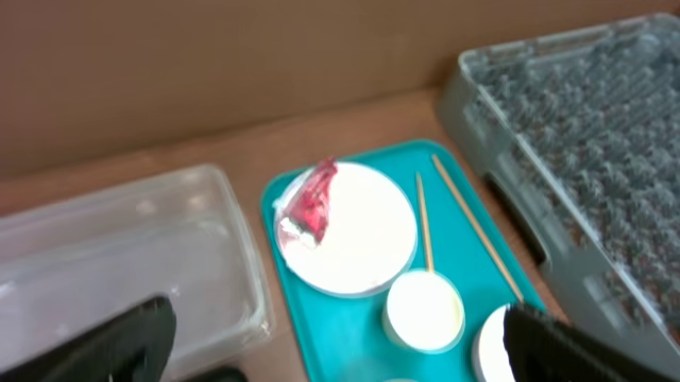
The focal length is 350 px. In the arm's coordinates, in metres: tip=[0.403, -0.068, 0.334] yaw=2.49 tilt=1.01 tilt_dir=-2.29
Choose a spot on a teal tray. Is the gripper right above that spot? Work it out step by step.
Teal tray: pixel (351, 353)
Spot straight below the gripper: (306, 378)
Error right in the picture ≈ 0.050 m
Error up in the picture ≈ 0.027 m
Picture right, in the arm's axes = (cos(yaw), sin(yaw)) = (cos(2.49), sin(2.49)) = (-0.795, 0.606)
Picture up, in the arm's axes = (-sin(yaw), cos(yaw)) = (-0.606, -0.795)
Move = error right × picture right + error up × picture up = 0.050 × (-0.795, 0.606) + 0.027 × (-0.606, -0.795) = (-0.056, 0.009) m
Target = tip + move = (0.403, -0.068) + (-0.056, 0.009) = (0.347, -0.059) m
Length of the move = √((-0.056)² + 0.009²) = 0.057 m
Lined up (within 0.02 m)? 0.057 ≥ 0.02, so no
